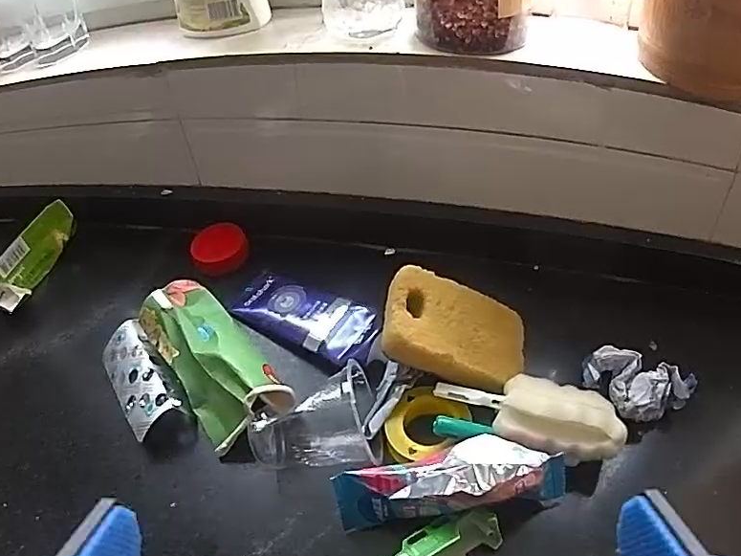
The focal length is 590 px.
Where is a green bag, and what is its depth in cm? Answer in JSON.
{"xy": [225, 375], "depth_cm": 36.7}
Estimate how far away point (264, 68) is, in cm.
38.4
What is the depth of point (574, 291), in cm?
44.1
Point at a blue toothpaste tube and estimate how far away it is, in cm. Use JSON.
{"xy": [310, 320], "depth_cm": 42.4}
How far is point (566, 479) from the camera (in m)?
0.351
